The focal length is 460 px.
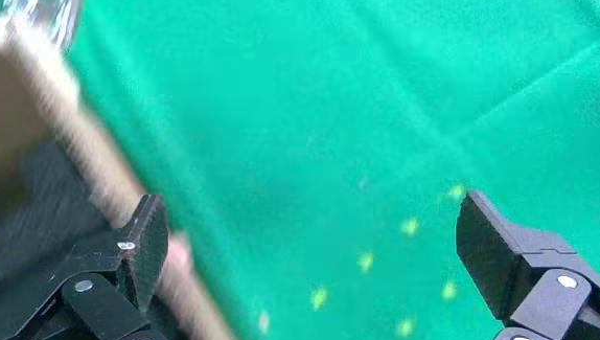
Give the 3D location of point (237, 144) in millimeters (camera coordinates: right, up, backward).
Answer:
(-61, 24, -443)

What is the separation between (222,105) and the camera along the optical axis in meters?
0.446

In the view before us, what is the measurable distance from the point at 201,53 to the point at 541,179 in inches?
14.99

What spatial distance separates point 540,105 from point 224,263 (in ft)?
1.239

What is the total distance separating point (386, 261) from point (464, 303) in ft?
0.302

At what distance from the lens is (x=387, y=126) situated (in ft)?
1.548

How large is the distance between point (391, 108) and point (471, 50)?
114 mm

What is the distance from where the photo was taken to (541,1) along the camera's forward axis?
0.523 m

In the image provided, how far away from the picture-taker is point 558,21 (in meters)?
0.524

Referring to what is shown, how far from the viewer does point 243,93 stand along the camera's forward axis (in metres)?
0.451

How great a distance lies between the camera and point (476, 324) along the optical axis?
0.459m

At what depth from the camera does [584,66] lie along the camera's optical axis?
0.522 meters

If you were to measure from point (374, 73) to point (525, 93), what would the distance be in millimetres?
170

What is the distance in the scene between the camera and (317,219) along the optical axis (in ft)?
1.463

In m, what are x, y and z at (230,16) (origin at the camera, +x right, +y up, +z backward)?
(-0.071, 0.155, -0.462)

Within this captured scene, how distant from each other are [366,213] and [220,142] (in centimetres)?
16.0

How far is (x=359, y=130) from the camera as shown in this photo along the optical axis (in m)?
0.466

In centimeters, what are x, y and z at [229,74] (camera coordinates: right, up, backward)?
(-7.1, 9.4, -45.1)
